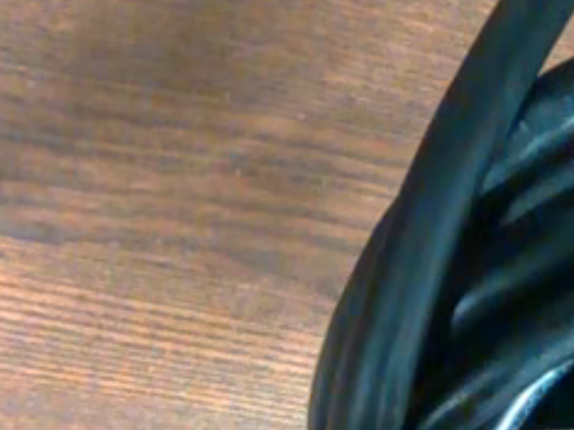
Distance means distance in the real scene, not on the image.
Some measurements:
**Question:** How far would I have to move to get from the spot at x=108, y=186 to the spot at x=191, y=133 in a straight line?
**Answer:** 2.3 centimeters

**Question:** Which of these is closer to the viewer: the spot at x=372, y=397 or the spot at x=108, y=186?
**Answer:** the spot at x=372, y=397

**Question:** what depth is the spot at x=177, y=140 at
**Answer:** 19.2 centimeters

